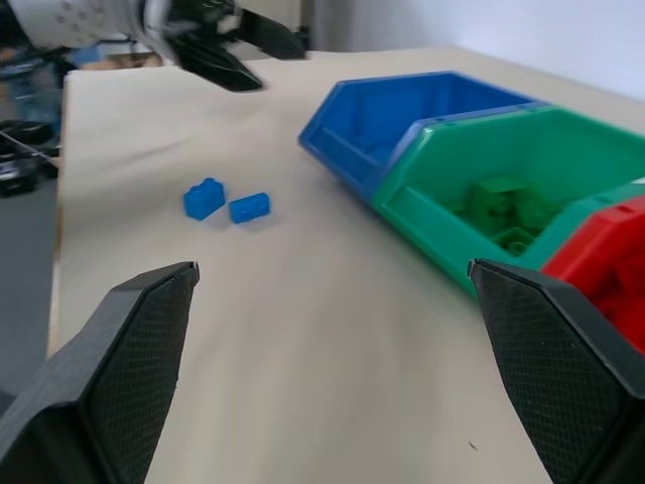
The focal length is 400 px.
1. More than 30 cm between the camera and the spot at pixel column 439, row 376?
No.
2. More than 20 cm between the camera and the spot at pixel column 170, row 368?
No.
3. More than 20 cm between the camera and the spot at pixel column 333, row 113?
Yes.
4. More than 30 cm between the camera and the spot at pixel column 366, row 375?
No.
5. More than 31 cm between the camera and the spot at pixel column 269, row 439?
No.
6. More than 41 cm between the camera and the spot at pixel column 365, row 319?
No.
